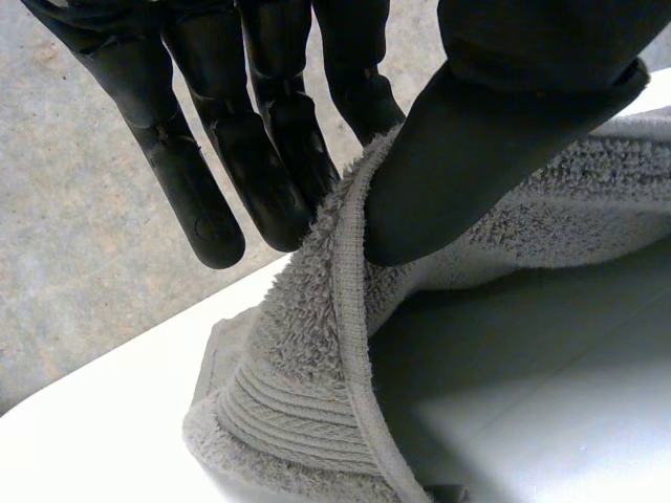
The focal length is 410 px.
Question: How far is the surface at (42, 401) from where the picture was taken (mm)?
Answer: Roughly 563mm

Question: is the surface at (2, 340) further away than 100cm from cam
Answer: No

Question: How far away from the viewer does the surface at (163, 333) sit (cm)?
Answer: Roughly 60.4cm

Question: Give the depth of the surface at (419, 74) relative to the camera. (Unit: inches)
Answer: Roughly 29.1in

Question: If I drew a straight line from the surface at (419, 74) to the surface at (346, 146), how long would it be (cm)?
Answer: Roughly 19.2cm

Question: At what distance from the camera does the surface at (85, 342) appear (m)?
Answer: Roughly 0.627m

